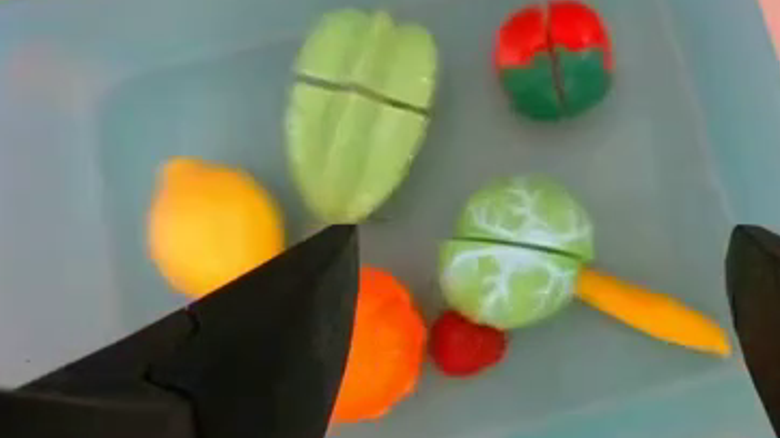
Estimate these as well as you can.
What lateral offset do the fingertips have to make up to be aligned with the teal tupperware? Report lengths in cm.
left by 15.9 cm
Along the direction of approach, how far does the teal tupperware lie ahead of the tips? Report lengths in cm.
approx. 17.6 cm
